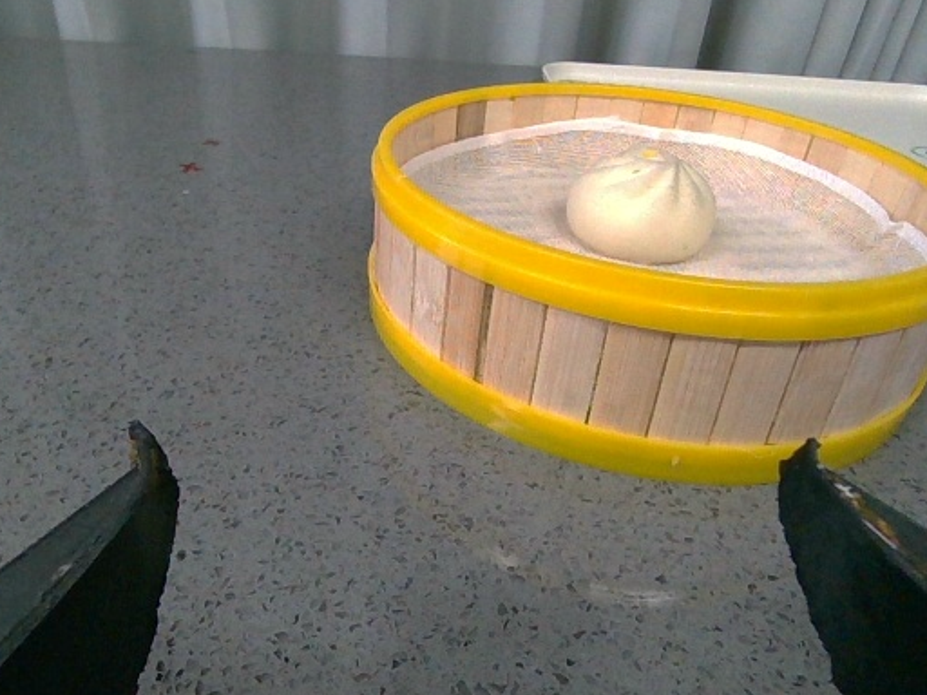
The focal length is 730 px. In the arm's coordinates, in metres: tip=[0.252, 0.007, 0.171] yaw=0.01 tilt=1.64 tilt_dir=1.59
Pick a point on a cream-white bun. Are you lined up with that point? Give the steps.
Cream-white bun: at (641, 209)
Spot straight below the gripper: below the image
Error right in the image ≈ 0.080 m
Error up in the image ≈ 0.179 m
Image right, in the arm's axes = (cos(yaw), sin(yaw)) = (cos(0.01), sin(0.01)) = (1.000, 0.010)
Image up, in the arm's axes = (-sin(yaw), cos(yaw)) = (-0.010, 1.000)
Move = error right · image right + error up · image up = 0.080 · (1.000, 0.010) + 0.179 · (-0.010, 1.000) = (0.078, 0.180) m
Goal = tip + move = (0.252, 0.007) + (0.078, 0.180) = (0.330, 0.187) m
Distance to move = √(0.078² + 0.180²) = 0.196 m
Lined up (within 0.02 m)? 0.196 ≥ 0.02, so no
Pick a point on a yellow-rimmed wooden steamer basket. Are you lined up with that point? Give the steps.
Yellow-rimmed wooden steamer basket: at (625, 375)
Spot straight below the gripper: below the image
Error right in the image ≈ 0.054 m
Error up in the image ≈ 0.094 m
Image right, in the arm's axes = (cos(yaw), sin(yaw)) = (cos(0.01), sin(0.01)) = (1.000, 0.010)
Image up, in the arm's axes = (-sin(yaw), cos(yaw)) = (-0.010, 1.000)
Move = error right · image right + error up · image up = 0.054 · (1.000, 0.010) + 0.094 · (-0.010, 1.000) = (0.053, 0.095) m
Goal = tip + move = (0.252, 0.007) + (0.053, 0.095) = (0.305, 0.102) m
Distance to move = √(0.053² + 0.095²) = 0.109 m
Lined up (within 0.02 m)? 0.109 ≥ 0.02, so no
